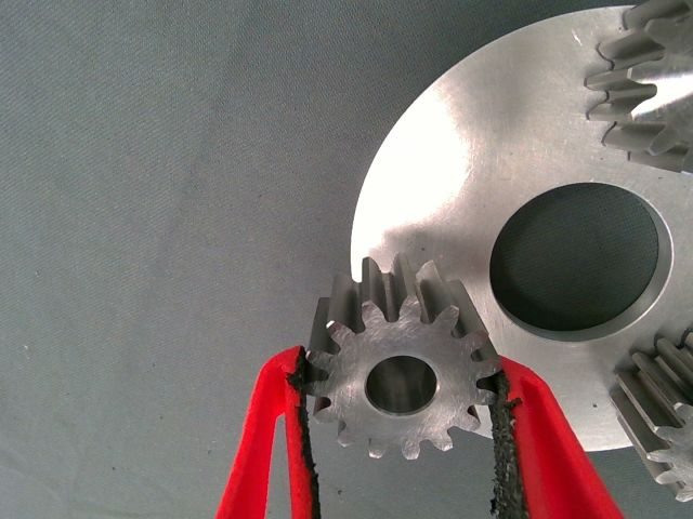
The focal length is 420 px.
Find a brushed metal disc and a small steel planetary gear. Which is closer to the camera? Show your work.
Brushed metal disc: at (499, 134), depth: about 11.5 cm
Small steel planetary gear: at (401, 351), depth: about 8.5 cm
Depths: 8.5 < 11.5
Answer: small steel planetary gear
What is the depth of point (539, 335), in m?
0.13
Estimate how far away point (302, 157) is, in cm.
13.3
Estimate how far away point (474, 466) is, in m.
0.16
